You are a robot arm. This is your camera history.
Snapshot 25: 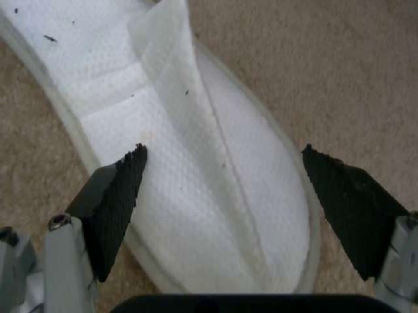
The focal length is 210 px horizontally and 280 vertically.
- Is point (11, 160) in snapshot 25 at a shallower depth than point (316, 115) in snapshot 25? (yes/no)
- yes
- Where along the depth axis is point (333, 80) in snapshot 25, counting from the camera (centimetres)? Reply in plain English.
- Point (333, 80) in snapshot 25 sits about 19.6 cm away.
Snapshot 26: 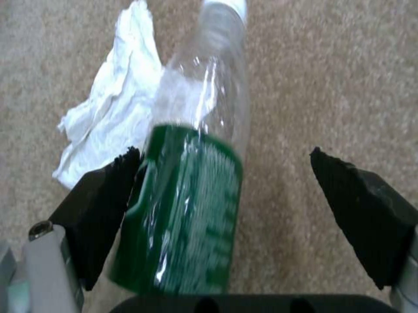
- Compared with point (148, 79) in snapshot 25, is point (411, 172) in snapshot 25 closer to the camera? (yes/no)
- no
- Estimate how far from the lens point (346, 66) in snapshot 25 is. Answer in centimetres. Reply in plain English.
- The camera is 20.3 cm from point (346, 66) in snapshot 25.
